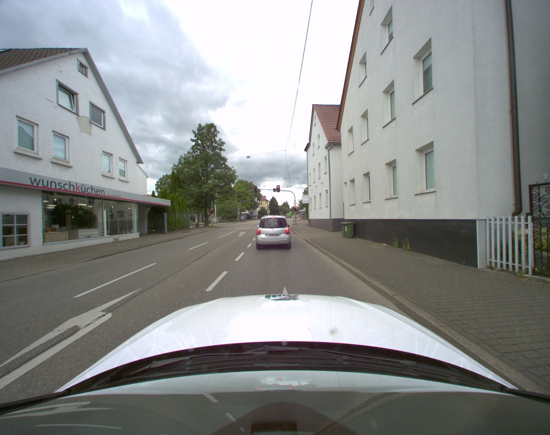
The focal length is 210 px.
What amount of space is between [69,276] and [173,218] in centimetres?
1813

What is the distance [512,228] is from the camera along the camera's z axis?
14.4 ft

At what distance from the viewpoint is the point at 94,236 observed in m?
12.9

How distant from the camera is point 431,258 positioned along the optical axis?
20.0 ft

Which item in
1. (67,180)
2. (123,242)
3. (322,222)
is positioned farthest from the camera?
(322,222)

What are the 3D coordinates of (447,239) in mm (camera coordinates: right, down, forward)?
(4697, 642, 5740)

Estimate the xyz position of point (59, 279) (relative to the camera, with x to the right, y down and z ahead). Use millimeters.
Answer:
(-6080, 1722, 5705)

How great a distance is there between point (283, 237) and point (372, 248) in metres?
3.64

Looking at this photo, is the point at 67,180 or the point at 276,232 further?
the point at 67,180

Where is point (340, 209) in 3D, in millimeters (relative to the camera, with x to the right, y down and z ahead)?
(5003, -505, 16730)

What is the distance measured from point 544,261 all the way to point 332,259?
450 cm

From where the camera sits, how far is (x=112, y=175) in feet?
46.3

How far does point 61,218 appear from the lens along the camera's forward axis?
53.8 ft

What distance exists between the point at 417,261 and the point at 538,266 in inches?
84.0

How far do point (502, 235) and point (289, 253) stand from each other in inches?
238

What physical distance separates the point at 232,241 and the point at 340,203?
30.1 ft

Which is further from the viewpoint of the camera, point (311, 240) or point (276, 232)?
point (311, 240)

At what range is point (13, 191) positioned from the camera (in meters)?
8.66

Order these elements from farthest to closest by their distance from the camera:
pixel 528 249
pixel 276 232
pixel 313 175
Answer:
pixel 313 175
pixel 276 232
pixel 528 249

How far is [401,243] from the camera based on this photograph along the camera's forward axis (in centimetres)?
782

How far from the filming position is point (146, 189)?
37.2m

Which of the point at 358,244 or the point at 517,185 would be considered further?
the point at 358,244

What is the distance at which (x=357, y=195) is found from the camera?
11637 mm
